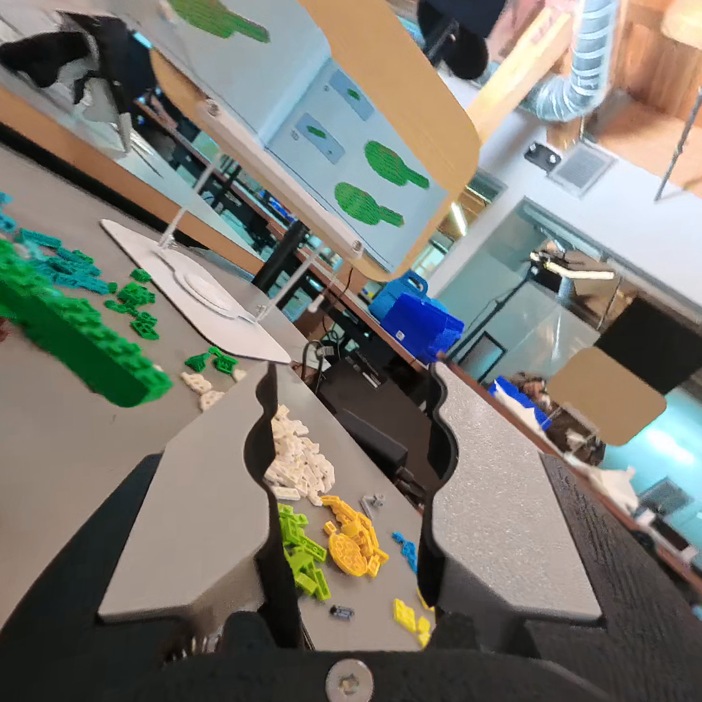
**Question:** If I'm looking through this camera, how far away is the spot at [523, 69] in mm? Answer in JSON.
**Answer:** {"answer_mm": 2861}

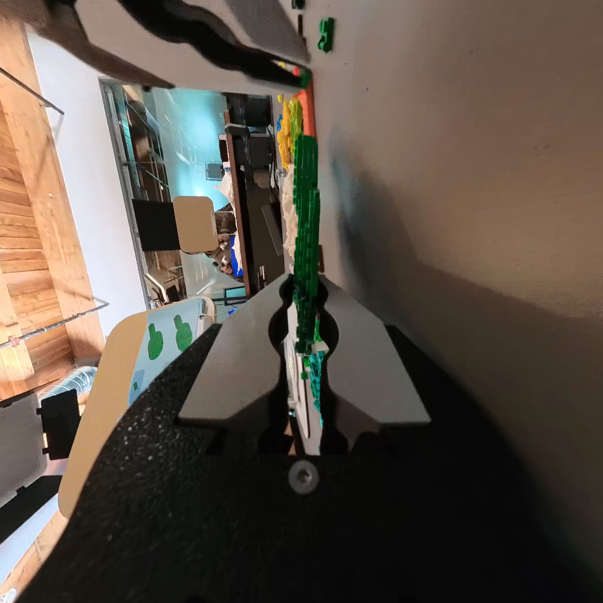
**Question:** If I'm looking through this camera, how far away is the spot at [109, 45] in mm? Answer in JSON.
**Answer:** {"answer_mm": 120}

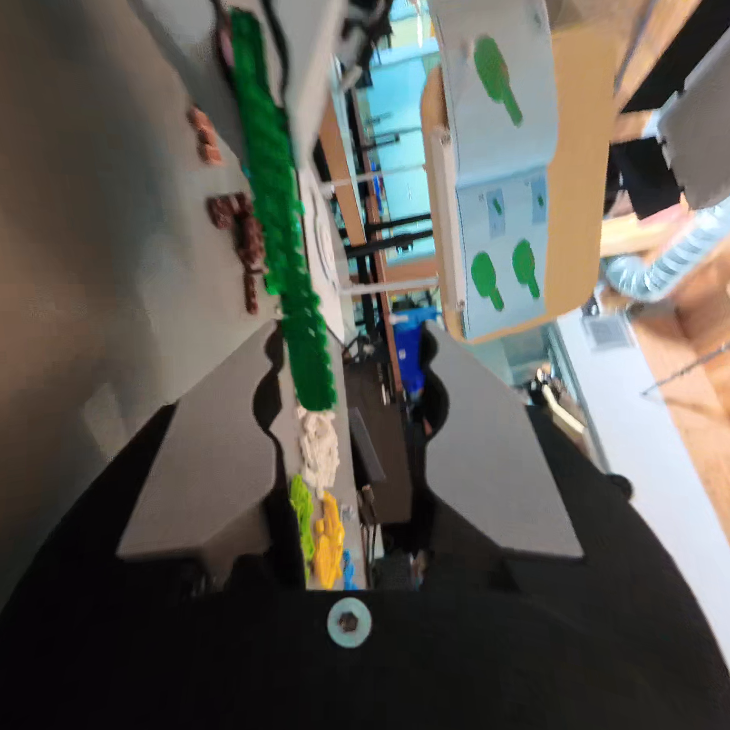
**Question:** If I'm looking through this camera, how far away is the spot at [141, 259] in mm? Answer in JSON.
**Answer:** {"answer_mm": 133}

